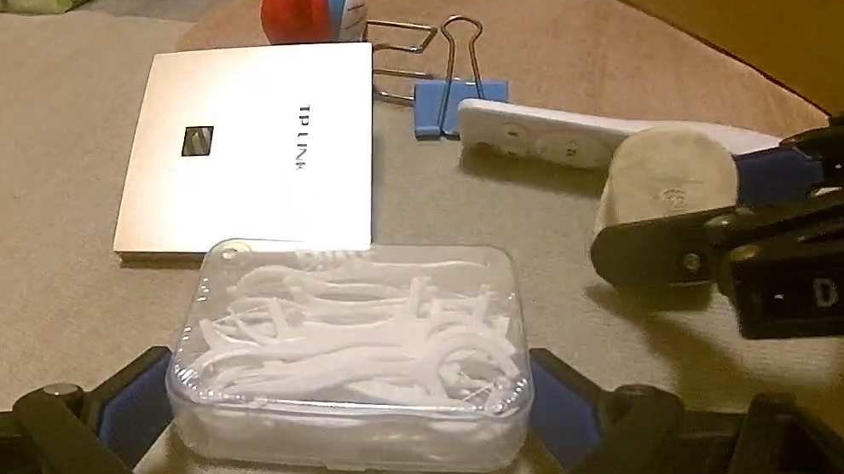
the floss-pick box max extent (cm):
8.0
